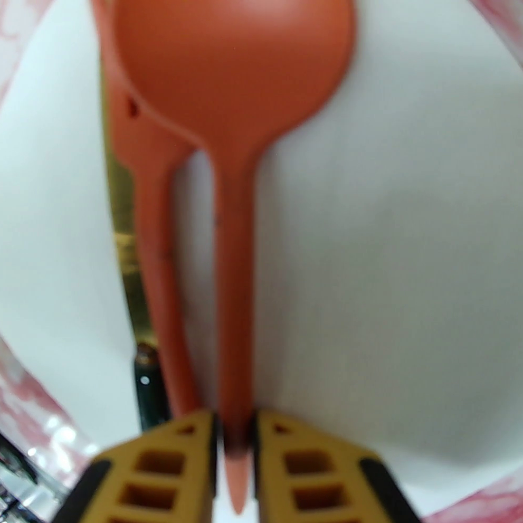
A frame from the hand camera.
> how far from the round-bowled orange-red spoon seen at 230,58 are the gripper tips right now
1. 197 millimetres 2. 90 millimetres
2.
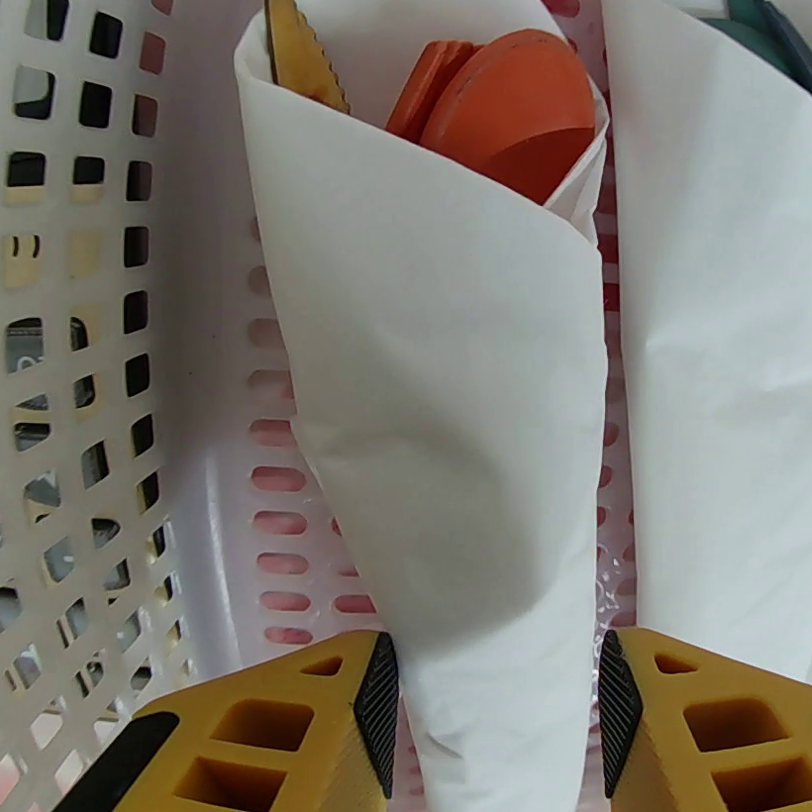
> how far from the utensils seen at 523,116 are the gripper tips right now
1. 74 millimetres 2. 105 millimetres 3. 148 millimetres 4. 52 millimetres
1.
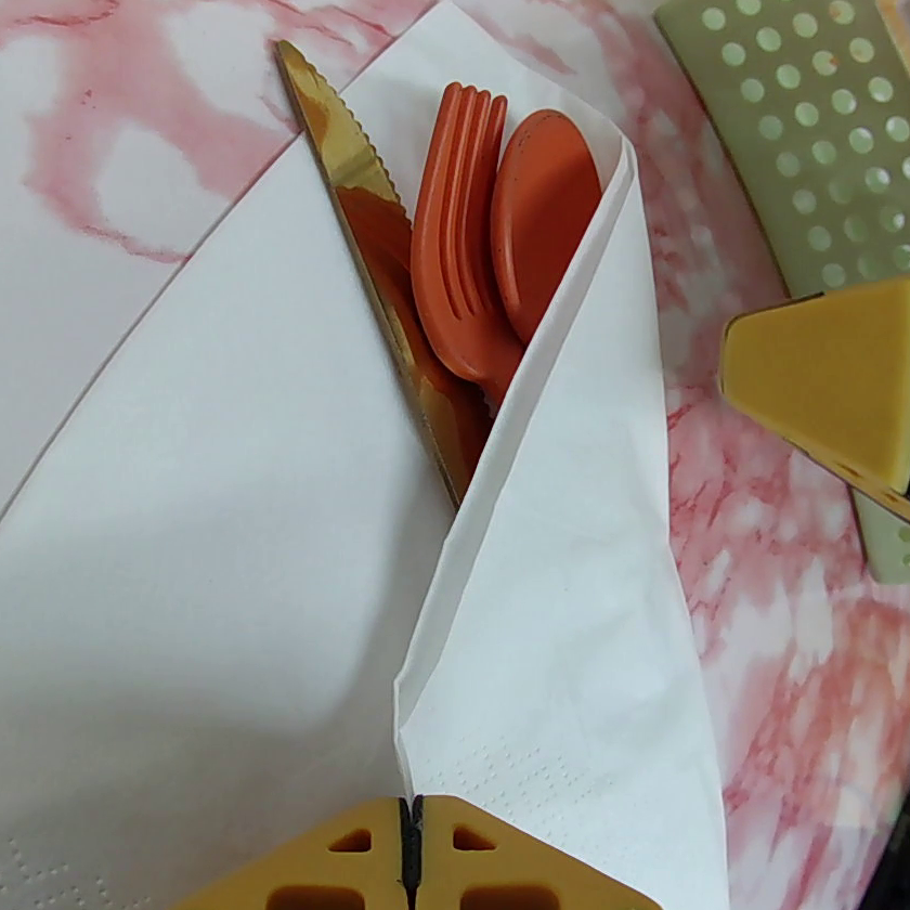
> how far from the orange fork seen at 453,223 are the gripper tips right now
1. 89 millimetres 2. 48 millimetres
1.
